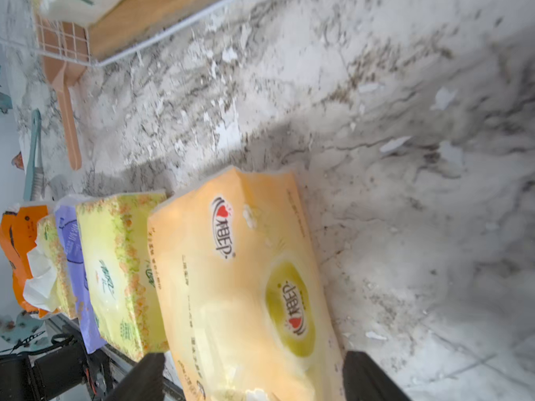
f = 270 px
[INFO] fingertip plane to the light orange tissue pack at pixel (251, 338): 1.6 centimeters.
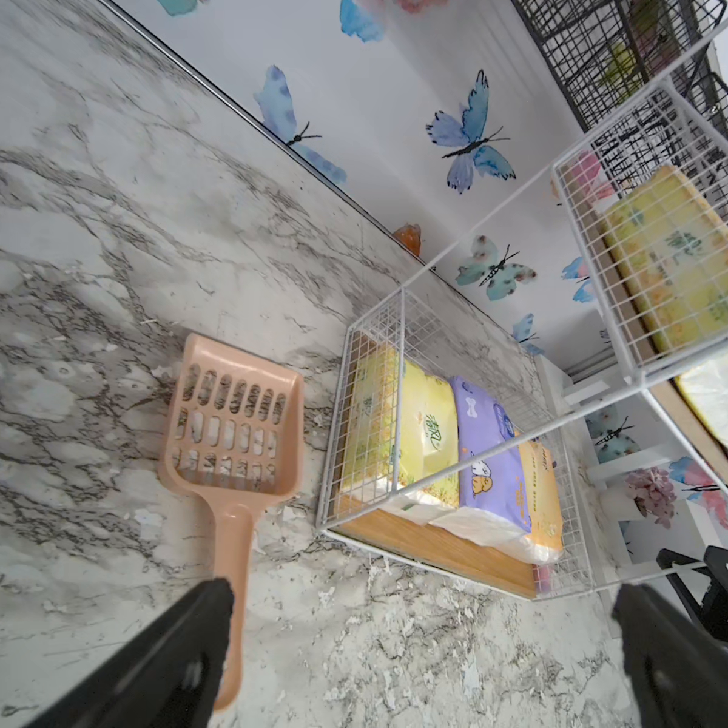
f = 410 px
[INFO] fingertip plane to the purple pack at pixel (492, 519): 20.3 centimeters.
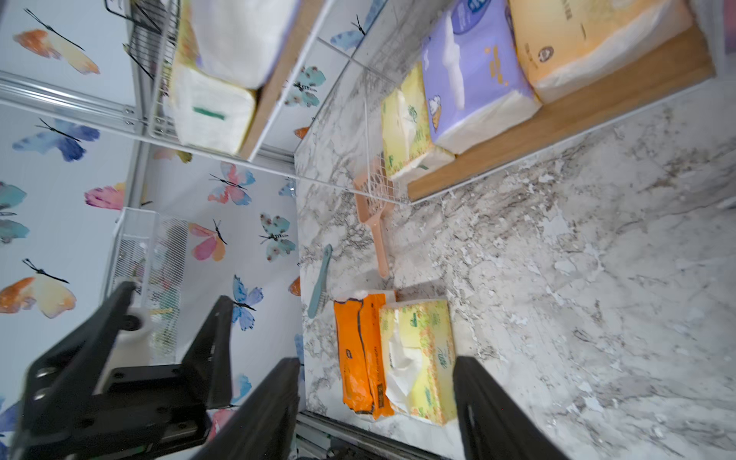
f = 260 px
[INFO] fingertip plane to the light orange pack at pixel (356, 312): 22.6 centimeters.
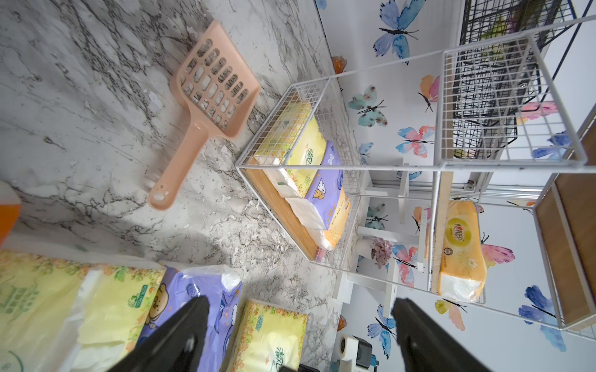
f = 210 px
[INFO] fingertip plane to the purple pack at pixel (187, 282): 7.6 centimeters.
